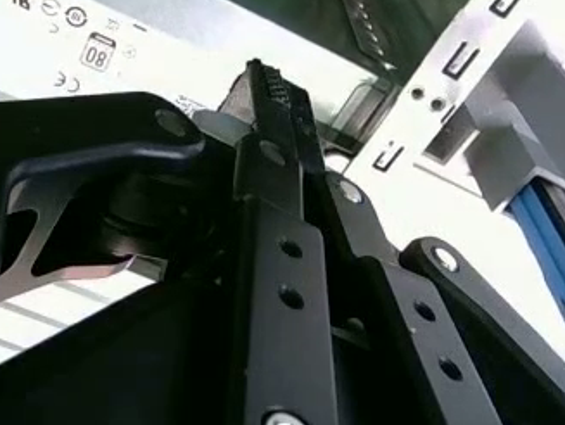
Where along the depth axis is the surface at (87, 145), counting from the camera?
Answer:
about 3.8 inches
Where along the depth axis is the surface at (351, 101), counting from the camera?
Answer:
about 8.7 inches
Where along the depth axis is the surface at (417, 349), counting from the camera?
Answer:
about 3.4 inches
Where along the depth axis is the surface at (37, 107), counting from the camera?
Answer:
about 3.9 inches
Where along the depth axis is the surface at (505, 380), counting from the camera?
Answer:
about 4.1 inches
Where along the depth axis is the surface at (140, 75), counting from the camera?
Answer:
about 8.4 inches
